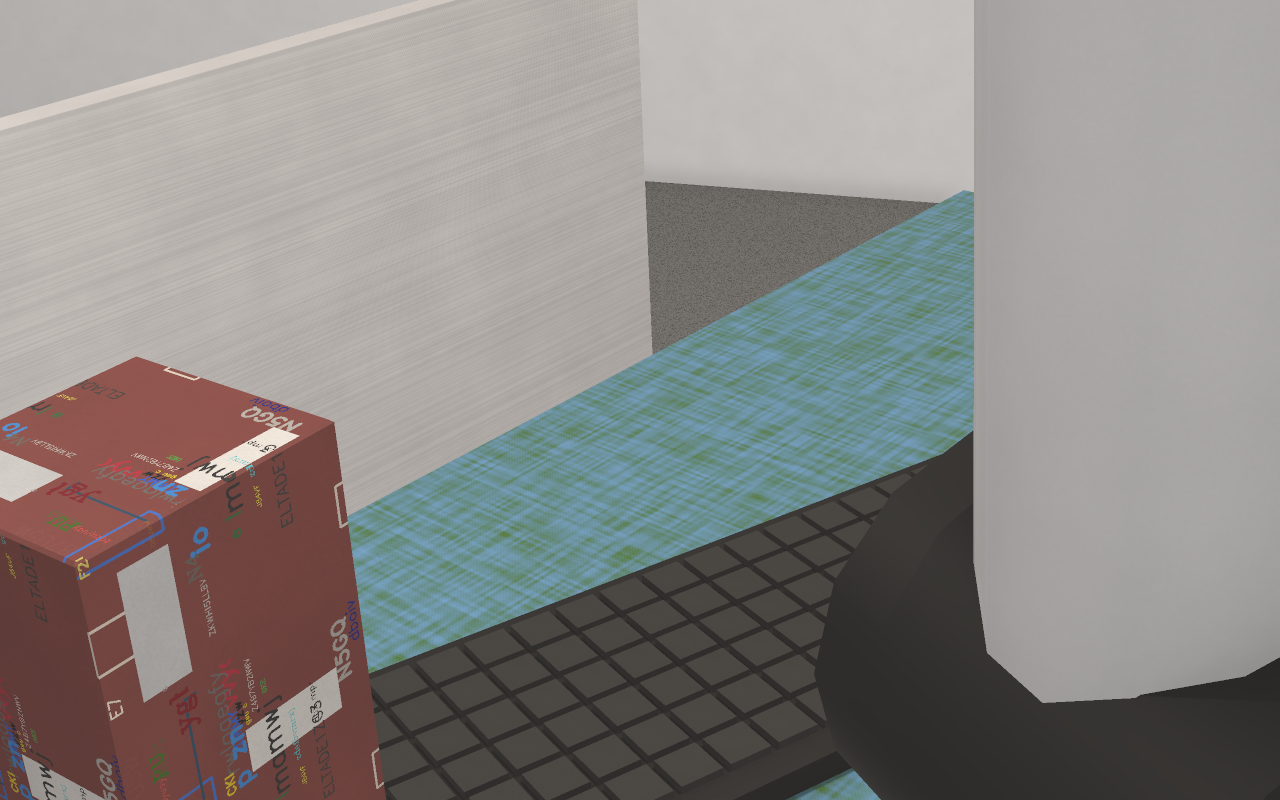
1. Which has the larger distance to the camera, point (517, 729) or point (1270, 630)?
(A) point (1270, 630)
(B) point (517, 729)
B
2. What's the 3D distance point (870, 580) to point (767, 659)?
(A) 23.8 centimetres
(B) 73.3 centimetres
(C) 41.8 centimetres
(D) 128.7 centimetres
A
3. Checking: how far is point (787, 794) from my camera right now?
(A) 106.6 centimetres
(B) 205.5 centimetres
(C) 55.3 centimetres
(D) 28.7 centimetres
C
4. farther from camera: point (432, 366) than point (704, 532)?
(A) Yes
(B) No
A
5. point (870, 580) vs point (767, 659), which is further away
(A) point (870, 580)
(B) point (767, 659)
B
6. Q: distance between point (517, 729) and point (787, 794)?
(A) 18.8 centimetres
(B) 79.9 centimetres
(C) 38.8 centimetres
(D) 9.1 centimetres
D
